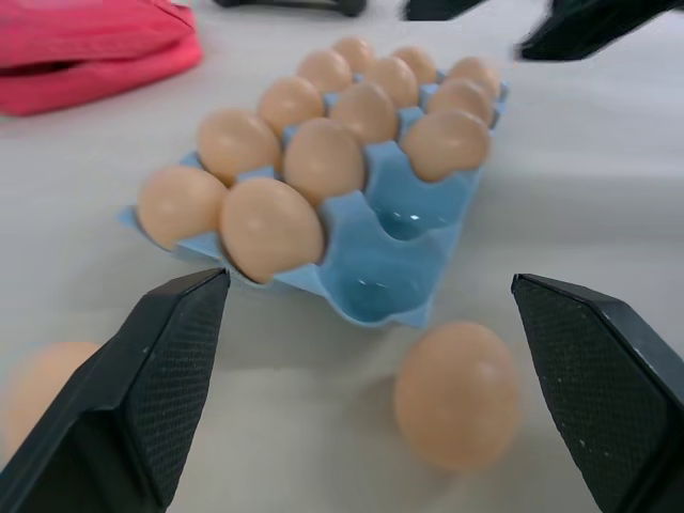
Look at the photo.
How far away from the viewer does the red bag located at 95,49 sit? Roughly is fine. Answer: 34 centimeters.
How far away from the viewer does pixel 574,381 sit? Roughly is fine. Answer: 8 centimeters.
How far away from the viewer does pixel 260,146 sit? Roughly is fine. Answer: 21 centimeters.
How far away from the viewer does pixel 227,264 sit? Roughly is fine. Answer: 16 centimeters.
